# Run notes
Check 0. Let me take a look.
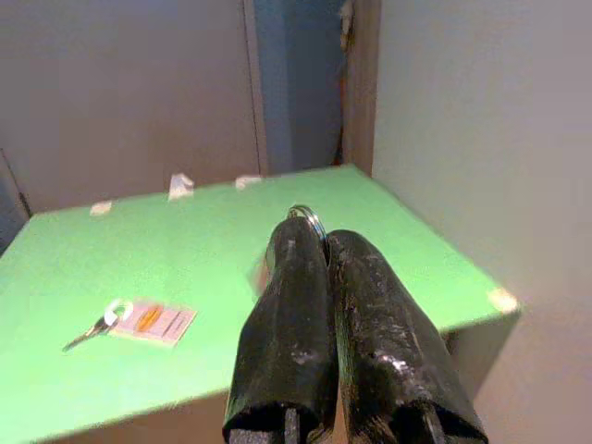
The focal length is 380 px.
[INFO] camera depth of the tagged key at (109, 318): 42.7 cm.
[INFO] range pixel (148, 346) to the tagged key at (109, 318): 7.2 cm.
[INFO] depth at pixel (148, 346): 39.0 cm.
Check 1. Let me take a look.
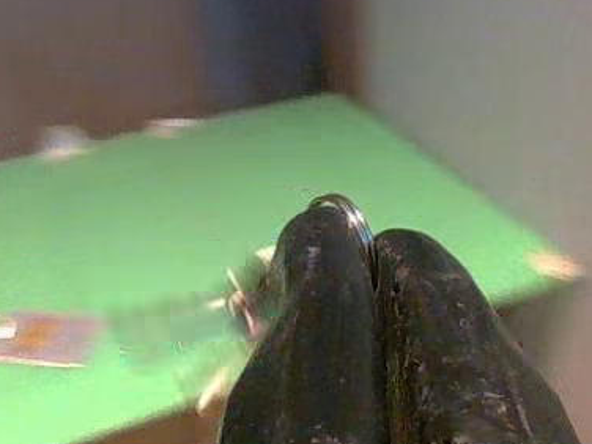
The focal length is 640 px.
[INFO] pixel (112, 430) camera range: 41.3 cm.
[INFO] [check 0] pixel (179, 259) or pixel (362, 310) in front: Pixel (362, 310).
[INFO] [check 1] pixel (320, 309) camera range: 6.9 cm.
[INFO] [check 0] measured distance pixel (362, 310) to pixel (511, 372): 49.2 cm.
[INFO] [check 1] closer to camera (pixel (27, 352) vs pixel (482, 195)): Pixel (27, 352).
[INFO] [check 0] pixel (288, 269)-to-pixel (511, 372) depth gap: 38.0 cm.
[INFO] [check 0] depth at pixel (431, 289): 44.8 cm.
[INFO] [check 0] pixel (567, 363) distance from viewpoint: 37.5 cm.
